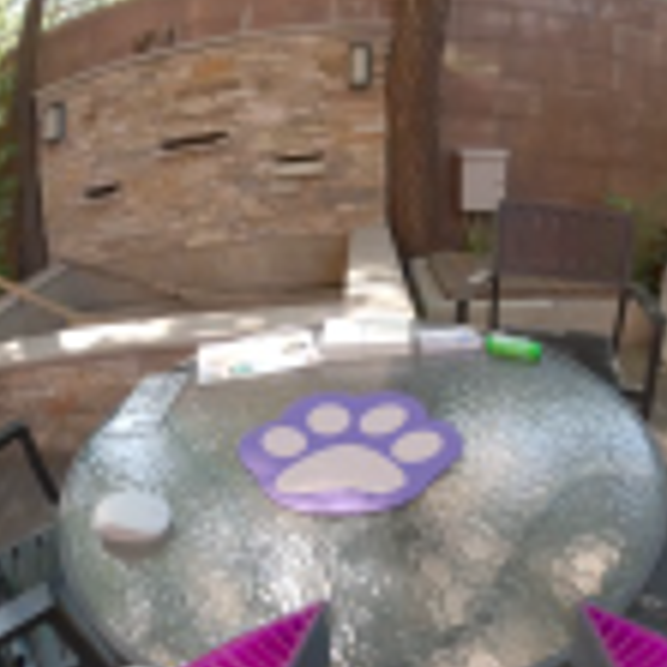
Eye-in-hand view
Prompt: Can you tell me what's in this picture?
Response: A round glass-topped patio table holds a purple paw-shaped item with pale pads, some white papers and a rounded white object, with chairs, tree trunks and stone and block walls around it.

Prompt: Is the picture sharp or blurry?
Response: Blurry, with little fine detail

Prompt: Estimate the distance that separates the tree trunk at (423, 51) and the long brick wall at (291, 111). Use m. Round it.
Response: 0.9

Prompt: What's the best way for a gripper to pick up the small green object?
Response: Gently, across its narrow sides

